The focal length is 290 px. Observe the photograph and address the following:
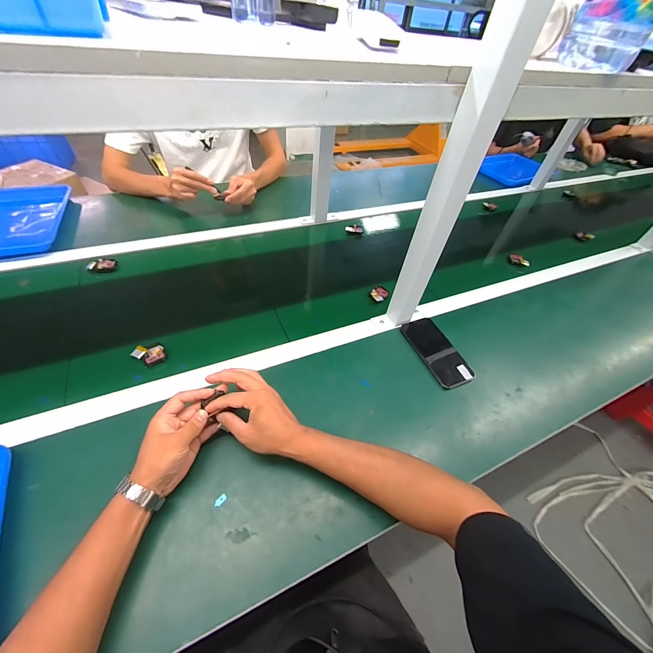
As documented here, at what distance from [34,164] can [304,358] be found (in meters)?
2.434

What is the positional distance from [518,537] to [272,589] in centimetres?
28.0

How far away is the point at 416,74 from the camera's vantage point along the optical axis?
1.063ft

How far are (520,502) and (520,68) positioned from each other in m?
1.218

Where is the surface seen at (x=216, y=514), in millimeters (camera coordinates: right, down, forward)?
(-143, 242, 379)

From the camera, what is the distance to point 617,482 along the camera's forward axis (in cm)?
103.4

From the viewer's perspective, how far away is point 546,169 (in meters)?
1.061

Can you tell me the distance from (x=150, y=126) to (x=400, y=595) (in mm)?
1214

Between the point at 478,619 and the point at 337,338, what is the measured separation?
410 millimetres

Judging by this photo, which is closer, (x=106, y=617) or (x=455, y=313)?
(x=106, y=617)

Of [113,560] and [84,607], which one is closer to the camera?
[84,607]

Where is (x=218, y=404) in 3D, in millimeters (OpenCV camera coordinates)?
(-145, 104, 392)

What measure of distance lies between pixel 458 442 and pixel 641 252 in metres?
0.912

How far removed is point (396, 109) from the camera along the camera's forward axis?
33.6 centimetres

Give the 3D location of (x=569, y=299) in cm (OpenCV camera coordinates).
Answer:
(64.6, -7.2, 77.8)

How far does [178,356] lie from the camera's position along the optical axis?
0.530 metres

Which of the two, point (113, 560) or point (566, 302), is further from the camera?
point (566, 302)

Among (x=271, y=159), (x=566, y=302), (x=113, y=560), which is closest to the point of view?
(x=113, y=560)

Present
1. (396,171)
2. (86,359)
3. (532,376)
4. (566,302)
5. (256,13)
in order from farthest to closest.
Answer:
(396,171) → (566,302) → (532,376) → (86,359) → (256,13)

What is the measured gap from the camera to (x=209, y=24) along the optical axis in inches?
15.34

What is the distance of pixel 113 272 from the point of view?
0.672m

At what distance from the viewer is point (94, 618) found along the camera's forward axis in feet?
0.931

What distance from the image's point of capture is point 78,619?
273mm
